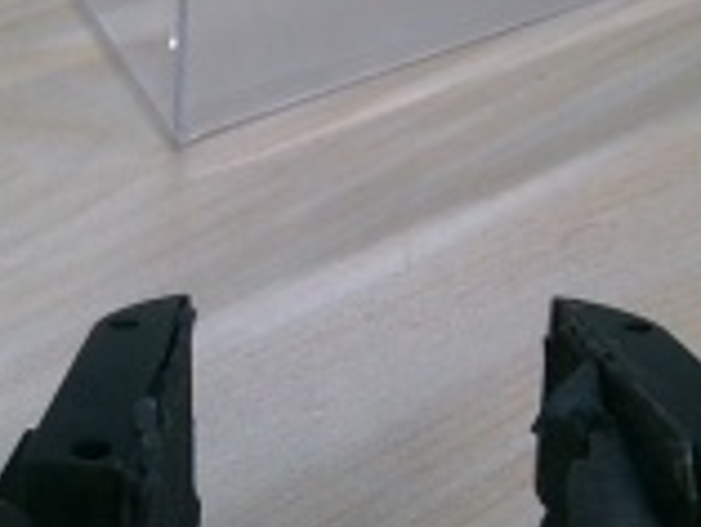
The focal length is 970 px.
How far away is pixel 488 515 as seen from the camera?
0.467ft

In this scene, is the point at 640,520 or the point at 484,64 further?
the point at 484,64

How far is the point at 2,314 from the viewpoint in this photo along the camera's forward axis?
148 millimetres

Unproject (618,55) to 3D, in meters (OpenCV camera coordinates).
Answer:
(0.055, -0.043, 0.208)

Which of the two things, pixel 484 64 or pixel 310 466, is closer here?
pixel 310 466

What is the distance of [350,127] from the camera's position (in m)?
0.183

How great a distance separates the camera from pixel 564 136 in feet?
0.628

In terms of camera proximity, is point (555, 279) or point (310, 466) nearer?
point (310, 466)

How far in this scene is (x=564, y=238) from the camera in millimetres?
177

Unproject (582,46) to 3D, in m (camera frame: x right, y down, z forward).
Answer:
(0.048, -0.044, 0.207)

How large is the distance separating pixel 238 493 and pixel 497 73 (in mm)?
103

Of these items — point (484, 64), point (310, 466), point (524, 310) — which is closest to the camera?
point (310, 466)

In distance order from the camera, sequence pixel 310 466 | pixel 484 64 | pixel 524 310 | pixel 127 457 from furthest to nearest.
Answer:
pixel 484 64
pixel 524 310
pixel 310 466
pixel 127 457

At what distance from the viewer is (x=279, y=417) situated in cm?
14.6

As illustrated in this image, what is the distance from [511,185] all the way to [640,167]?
0.028 meters

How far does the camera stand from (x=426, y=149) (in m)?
0.183

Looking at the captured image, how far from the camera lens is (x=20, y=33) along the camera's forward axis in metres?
0.184

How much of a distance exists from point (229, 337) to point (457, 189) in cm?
5.3

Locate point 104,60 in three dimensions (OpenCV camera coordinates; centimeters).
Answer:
(-4.6, -3.8, 18.3)

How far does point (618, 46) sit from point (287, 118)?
0.246 ft

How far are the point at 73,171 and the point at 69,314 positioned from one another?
29 mm

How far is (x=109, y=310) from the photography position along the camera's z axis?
0.498 ft
